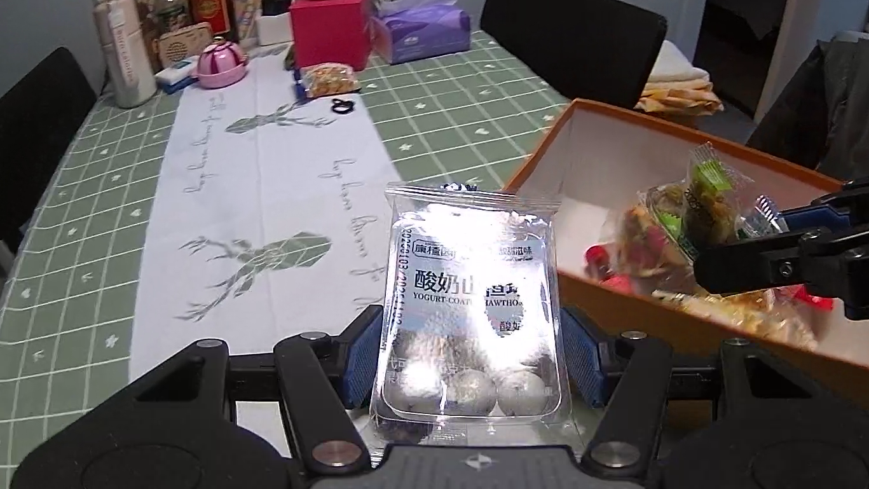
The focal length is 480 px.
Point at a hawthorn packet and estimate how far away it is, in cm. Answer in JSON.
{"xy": [468, 294], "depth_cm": 14.9}
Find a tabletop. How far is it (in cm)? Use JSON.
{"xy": [118, 224], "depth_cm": 42.9}
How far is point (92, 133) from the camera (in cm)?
59.1
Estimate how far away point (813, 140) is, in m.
0.713
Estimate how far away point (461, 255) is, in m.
0.157
